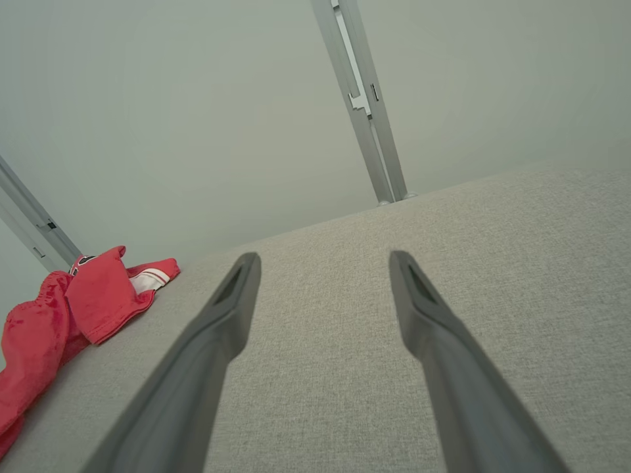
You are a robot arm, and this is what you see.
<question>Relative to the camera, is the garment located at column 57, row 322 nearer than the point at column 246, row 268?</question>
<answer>no</answer>
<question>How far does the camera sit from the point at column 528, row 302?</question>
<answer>248 mm</answer>
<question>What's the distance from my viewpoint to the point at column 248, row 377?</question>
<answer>293 mm</answer>
